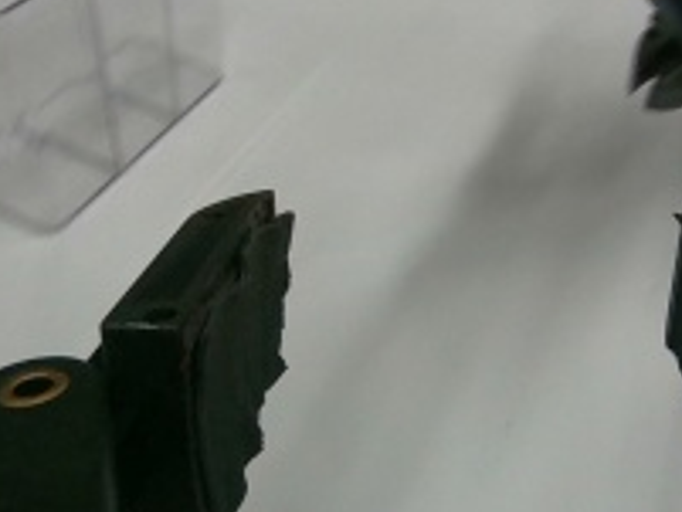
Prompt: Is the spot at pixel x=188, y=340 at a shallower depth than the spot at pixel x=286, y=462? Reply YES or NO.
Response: YES

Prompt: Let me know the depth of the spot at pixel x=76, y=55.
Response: 27.0 cm

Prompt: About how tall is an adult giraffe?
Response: An adult giraffe is usually about 4.5 to 5.5 metres tall.

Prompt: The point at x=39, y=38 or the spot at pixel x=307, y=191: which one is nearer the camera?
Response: The point at x=39, y=38

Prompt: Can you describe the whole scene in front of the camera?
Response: A dark gripper finger with a ragged, worn pad reaches in from the lower left over a plain white surface. A clear plastic container sits in the upper left, and parts of other dark objects show at the right edge. A soft shadow falls across the surface, and the picture is a bit blurry.

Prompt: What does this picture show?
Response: It shows a close view of a black gripper jaw with a torn-looking edge above a white surface, with a transparent plastic container behind it.

